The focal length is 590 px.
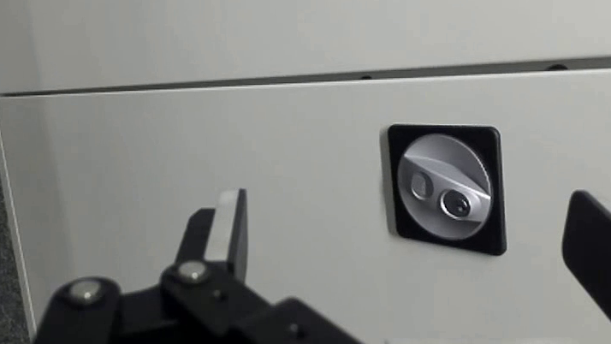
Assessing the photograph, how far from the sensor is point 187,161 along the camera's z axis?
24.94 inches

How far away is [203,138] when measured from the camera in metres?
0.606

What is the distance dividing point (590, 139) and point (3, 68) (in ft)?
3.193

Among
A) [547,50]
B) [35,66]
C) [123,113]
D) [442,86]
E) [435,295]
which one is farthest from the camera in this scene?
[35,66]

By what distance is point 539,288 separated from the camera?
15.53 inches

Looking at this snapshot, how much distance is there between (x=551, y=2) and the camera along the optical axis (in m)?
0.342

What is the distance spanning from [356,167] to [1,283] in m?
0.955

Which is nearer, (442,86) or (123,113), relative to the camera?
(442,86)

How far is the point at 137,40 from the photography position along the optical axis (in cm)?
66.4

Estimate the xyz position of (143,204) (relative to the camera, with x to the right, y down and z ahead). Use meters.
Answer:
(-0.202, 0.039, 0.727)

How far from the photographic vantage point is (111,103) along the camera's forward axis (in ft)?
2.430

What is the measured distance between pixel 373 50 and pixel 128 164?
414 millimetres

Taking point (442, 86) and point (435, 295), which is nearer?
point (442, 86)

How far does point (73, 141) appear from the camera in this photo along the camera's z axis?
0.843 meters

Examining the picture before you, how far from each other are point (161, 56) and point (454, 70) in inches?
13.98

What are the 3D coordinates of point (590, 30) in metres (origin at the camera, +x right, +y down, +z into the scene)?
(0.160, -0.080, 0.332)

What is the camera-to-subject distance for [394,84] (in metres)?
0.430

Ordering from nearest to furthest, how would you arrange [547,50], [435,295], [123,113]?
[547,50]
[435,295]
[123,113]

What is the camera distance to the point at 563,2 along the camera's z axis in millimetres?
338

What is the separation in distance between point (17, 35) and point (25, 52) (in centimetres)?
3.6

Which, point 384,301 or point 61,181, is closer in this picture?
point 384,301

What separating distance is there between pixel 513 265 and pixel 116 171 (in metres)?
0.531

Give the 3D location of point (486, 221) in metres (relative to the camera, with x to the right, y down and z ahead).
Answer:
(0.121, 0.032, 0.399)
